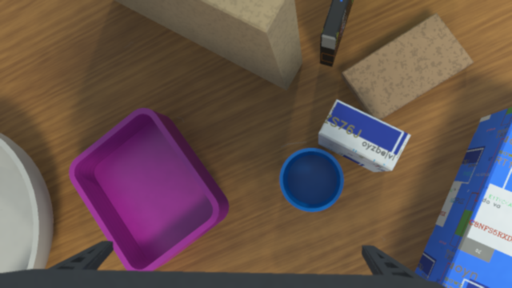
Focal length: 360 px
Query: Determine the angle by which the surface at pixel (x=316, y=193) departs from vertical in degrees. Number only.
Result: 90
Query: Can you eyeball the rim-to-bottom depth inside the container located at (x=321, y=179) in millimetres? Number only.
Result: 24
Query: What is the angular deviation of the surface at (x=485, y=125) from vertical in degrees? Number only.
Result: 0
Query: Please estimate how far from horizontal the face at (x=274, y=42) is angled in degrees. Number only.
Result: 90
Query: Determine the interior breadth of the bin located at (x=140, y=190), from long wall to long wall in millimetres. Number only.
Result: 57
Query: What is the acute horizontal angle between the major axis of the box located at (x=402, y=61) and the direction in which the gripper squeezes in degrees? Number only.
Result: 32
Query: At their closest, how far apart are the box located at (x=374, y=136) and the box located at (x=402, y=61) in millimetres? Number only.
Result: 7
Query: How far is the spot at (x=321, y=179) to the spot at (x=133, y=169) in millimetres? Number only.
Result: 115
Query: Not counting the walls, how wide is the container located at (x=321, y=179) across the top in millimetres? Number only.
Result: 28
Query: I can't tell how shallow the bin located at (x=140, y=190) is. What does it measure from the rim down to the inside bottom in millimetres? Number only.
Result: 19
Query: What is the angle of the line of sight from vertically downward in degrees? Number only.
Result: 11
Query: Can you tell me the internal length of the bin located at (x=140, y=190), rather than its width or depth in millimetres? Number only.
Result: 72
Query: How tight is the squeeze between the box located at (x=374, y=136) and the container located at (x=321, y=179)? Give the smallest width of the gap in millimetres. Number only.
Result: 4
